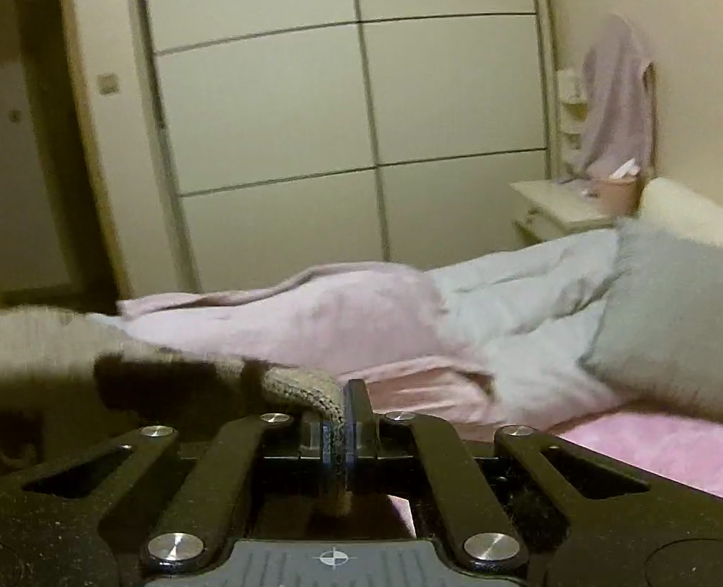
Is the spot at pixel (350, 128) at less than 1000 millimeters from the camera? no
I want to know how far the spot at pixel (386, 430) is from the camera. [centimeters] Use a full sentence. Along the camera's viewing axis, the spot at pixel (386, 430) is 10.1 centimeters out.
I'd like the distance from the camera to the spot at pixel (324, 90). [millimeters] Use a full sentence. The spot at pixel (324, 90) has a depth from the camera of 2091 millimeters.
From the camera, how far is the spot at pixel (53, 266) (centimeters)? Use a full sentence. From the lens, the spot at pixel (53, 266) is about 255.5 centimeters away.
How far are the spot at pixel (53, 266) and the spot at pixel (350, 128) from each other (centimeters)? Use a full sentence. Taking depth into account, the spot at pixel (53, 266) and the spot at pixel (350, 128) are 173.9 centimeters apart.
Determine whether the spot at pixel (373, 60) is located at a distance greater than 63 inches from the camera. yes
